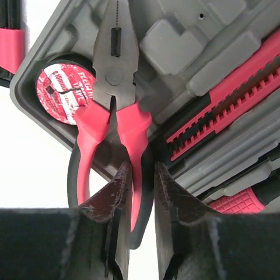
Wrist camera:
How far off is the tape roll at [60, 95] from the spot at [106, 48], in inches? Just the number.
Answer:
1.7
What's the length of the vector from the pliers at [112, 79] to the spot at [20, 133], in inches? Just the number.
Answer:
4.1
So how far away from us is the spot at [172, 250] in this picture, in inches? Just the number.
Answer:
2.2
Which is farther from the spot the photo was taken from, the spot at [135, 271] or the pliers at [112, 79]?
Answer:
spot at [135, 271]
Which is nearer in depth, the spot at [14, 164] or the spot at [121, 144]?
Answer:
spot at [121, 144]
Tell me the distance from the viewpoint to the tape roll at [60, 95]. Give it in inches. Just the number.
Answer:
5.6
